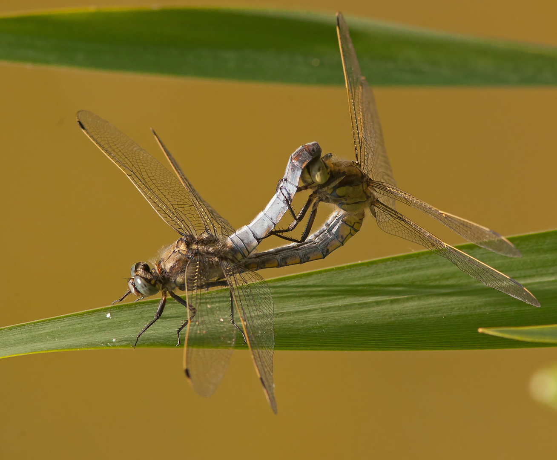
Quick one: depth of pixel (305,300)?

10.6 centimetres

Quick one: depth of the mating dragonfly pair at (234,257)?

11.6 centimetres

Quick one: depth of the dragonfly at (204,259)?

11.6 centimetres

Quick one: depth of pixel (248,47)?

12.4 centimetres

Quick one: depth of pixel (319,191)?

11.0 centimetres

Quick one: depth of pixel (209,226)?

12.1 centimetres

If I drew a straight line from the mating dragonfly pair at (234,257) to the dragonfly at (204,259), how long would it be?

0.7 centimetres

